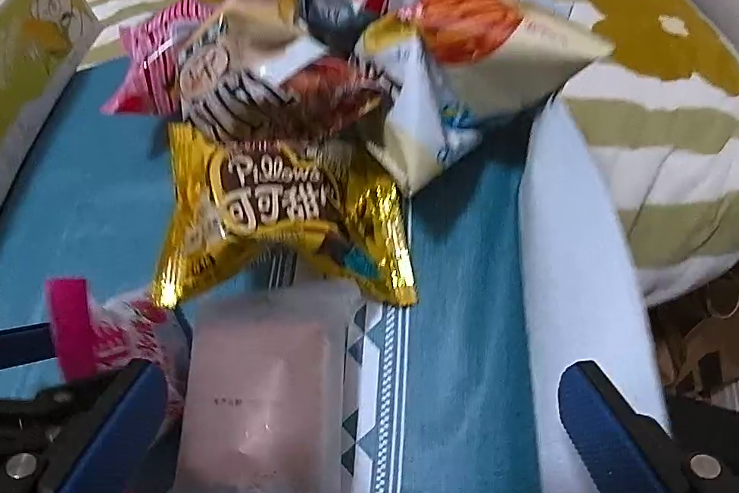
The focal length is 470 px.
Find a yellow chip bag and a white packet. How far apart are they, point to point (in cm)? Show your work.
Yellow chip bag: pixel (322, 200), depth ≈ 18.4 cm
White packet: pixel (259, 453), depth ≈ 15.7 cm
Gap across the image ≈ 9.8 cm
Depth gap = 18.4 − 15.7 = 2.7 cm
Total distance = √(gap across the image² + depth gap²) = √(9.8² + 2.7²) = 10.2 cm
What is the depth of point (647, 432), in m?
0.07
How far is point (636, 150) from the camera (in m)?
0.44
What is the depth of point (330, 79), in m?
0.19
